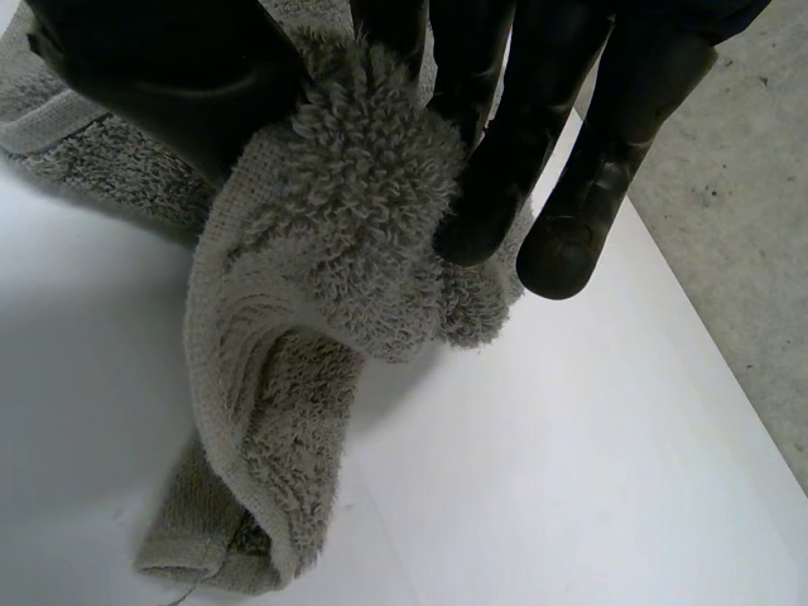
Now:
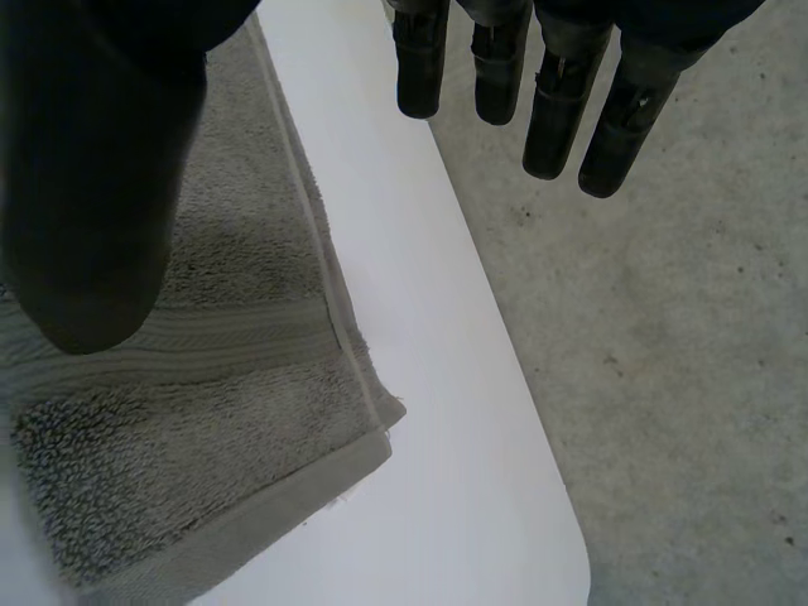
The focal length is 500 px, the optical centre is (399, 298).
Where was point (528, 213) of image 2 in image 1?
[714, 192]
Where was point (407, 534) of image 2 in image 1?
[687, 566]
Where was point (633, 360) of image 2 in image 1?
out of view
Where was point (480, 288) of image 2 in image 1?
[669, 282]
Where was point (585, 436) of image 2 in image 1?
out of view
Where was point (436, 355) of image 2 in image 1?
[655, 359]
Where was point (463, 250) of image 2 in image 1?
[644, 243]
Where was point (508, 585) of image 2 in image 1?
out of view
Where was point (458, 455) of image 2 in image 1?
[705, 470]
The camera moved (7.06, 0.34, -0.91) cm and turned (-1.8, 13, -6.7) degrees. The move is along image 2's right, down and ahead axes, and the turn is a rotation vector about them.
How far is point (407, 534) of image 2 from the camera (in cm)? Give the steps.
Same point in image 1: (687, 566)
Lens distortion: small
Without the rotation = (687, 566) rotated by (1.8, -13, 6.7) degrees = (521, 546)
Parallax in x = 521 − 407 = 114 px
Pixels from centre = 521 − 399 = 122 px
Depth = (focal length × move right − pixels from centre × move ahead) ÷ parallax = (500 × 7.06 − 122 × (-0.91)) ÷ 114 = (3530 − (-111.02)) ÷ 114 = 3641.02 ÷ 114 = 31.9 cm
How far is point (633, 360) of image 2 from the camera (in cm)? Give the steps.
Same point in image 1: out of view, so can't triangulate
Estimated depth ≈ 57.8 cm
